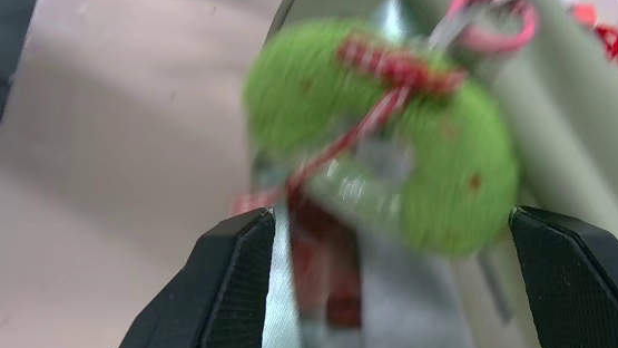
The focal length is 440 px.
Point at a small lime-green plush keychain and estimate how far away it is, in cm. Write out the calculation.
Pixel: (325, 76)
Opposite edges: (252, 70), (516, 191)
Size in the image = √((516 − 252)² + (191 − 70)²) = 290 px
Real size ≈ 7.3 cm
Distance = focal length × real size ÷ size in the image = 440 × 7.3 ÷ 290 = 11.1 cm
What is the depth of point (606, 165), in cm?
11.3
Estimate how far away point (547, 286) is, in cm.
8.6
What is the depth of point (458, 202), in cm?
10.0
